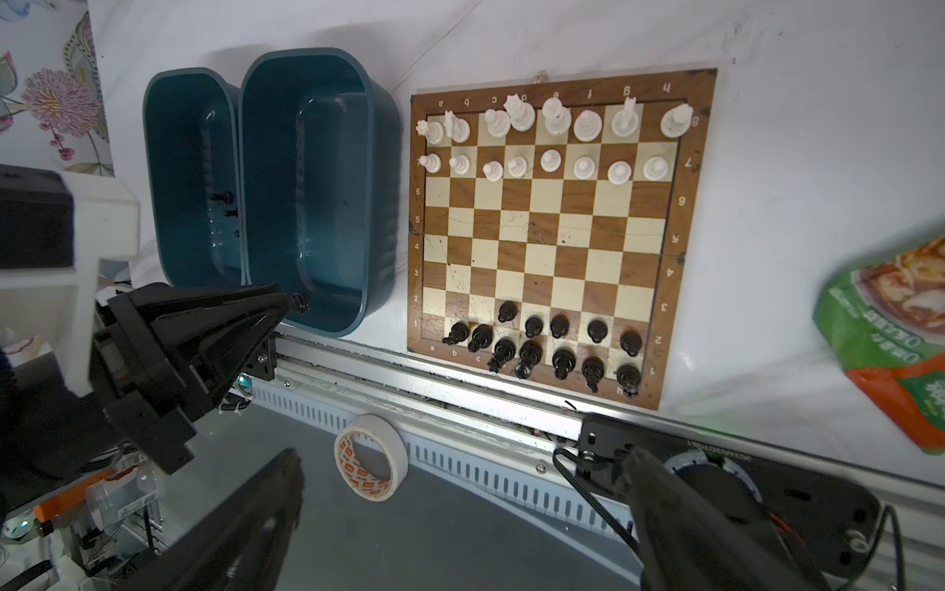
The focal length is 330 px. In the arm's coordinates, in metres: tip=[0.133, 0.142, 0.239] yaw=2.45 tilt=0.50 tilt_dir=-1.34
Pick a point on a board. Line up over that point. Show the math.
Board: at (552, 243)
Going straight down, the gripper lands at: (555, 301)
Gap right in the picture ≈ -0.005 m
Gap up in the picture ≈ 0.048 m
Picture right, in the arm's axes = (cos(yaw), sin(yaw)) = (cos(2.45), sin(2.45)) = (-0.770, 0.638)
Picture up, in the arm's axes = (-sin(yaw), cos(yaw)) = (-0.638, -0.770)
Move = gap right × picture right + gap up × picture up = -0.005 × (-0.770, 0.638) + 0.048 × (-0.638, -0.770) = (-0.027, -0.040) m
Goal = tip + move = (0.133, 0.142) + (-0.027, -0.040) = (0.106, 0.102) m
Distance to move = √((-0.027)² + (-0.040)²) = 0.048 m
Already lined up (within 0.02 m)? 0.048 ≥ 0.02, so no
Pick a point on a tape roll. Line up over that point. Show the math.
Tape roll: at (375, 489)
Going straight down, the gripper lands at: (555, 301)
Gap right in the picture ≈ -0.203 m
Gap up in the picture ≈ -0.242 m
Picture right, in the arm's axes = (cos(yaw), sin(yaw)) = (cos(2.45), sin(2.45)) = (-0.770, 0.638)
Picture up, in the arm's axes = (-sin(yaw), cos(yaw)) = (-0.638, -0.770)
Move = gap right × picture right + gap up × picture up = -0.203 × (-0.770, 0.638) + (-0.242) × (-0.638, -0.770) = (0.311, 0.057) m
Goal = tip + move = (0.133, 0.142) + (0.311, 0.057) = (0.444, 0.199) m
Distance to move = √(0.311² + 0.057²) = 0.316 m
Already lined up (within 0.02 m)? 0.316 ≥ 0.02, so no
